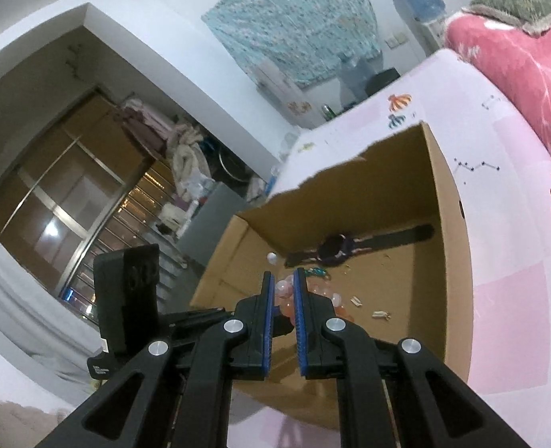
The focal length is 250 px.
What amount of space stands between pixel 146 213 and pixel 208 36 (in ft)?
6.28

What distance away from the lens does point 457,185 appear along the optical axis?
0.23 m

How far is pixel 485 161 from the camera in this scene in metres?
0.20

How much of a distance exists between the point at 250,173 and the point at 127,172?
1481 mm

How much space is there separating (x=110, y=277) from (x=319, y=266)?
261 mm

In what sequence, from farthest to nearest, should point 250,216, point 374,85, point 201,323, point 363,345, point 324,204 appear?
point 374,85 > point 250,216 > point 324,204 > point 201,323 > point 363,345

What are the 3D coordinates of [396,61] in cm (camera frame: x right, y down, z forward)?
(92.3, -123.8, 140.6)

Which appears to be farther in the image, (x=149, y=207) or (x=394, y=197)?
(x=149, y=207)

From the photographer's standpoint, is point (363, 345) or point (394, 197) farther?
point (394, 197)

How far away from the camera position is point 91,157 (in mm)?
2190

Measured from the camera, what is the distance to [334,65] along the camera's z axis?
1.60m

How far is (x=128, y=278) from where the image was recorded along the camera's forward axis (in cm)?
15.0

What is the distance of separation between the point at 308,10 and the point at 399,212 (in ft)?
6.14

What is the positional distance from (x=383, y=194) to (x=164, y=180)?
2.75 metres

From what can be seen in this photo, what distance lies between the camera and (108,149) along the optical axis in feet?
7.50

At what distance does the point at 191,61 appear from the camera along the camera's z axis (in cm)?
149.3

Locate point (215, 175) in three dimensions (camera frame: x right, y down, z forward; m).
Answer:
(-0.540, -0.428, 2.112)

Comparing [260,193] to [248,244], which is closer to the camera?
[248,244]

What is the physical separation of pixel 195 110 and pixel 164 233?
112.1cm

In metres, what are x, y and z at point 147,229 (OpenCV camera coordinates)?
(-1.405, 0.067, 2.427)

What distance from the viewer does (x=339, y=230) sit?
321 mm

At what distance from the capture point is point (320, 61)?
1618mm

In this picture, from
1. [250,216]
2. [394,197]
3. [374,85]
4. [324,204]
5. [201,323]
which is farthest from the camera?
[374,85]
